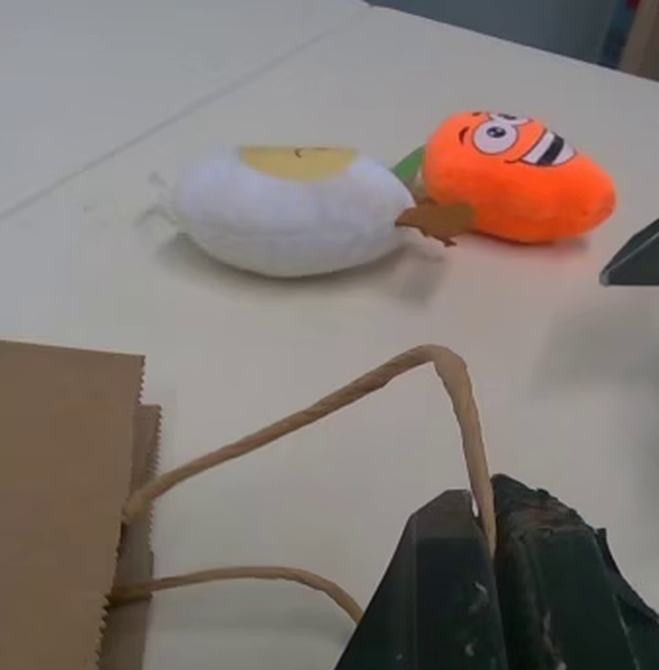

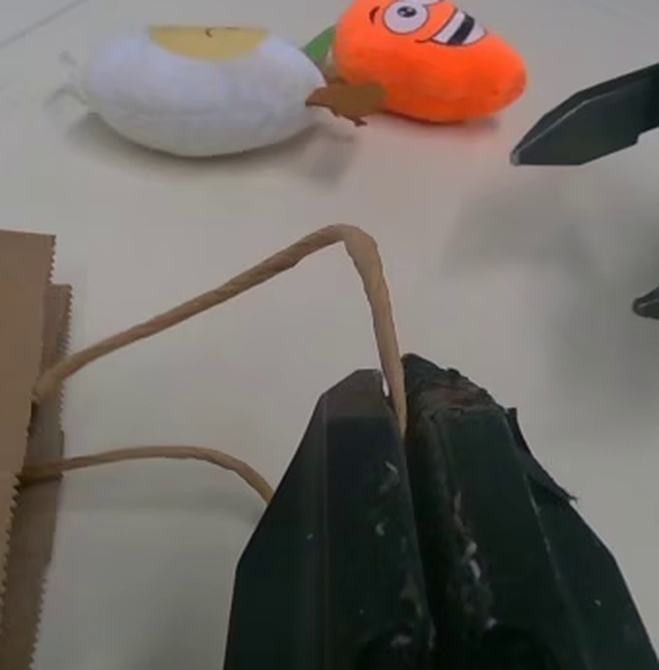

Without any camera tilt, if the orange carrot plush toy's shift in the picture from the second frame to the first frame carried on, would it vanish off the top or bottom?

bottom

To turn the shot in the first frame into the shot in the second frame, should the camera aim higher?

no

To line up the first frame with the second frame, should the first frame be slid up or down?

up

